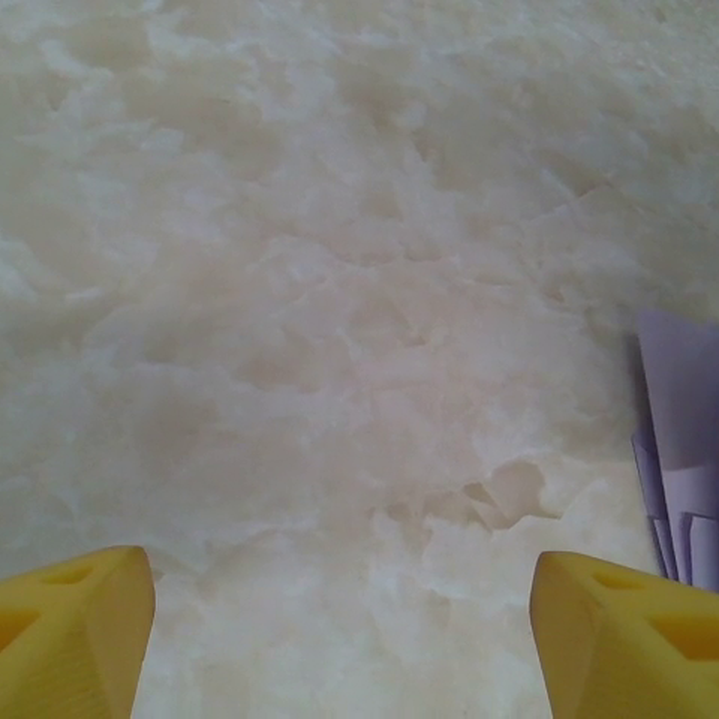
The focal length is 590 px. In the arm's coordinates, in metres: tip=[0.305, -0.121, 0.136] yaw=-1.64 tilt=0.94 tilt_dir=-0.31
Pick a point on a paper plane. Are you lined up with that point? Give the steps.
Paper plane: at (700, 397)
Going straight down, the gripper lands at: (226, 611)
Gap right in the picture ≈ 0.223 m
Gap up in the picture ≈ 0.102 m
Picture right, in the arm's axes = (cos(yaw), sin(yaw)) = (cos(-1.64), sin(-1.64)) = (-0.069, -0.998)
Picture up, in the arm's axes = (-sin(yaw), cos(yaw)) = (0.998, -0.069)
Move = gap right × picture right + gap up × picture up = 0.223 × (-0.069, -0.998) + 0.102 × (0.998, -0.069) = (0.086, -0.230) m
Goal = tip + move = (0.305, -0.121) + (0.086, -0.230) = (0.391, -0.351) m
Distance to move = √(0.086² + (-0.230)²) = 0.246 m
Lined up (within 0.02 m)? 0.246 ≥ 0.02, so no
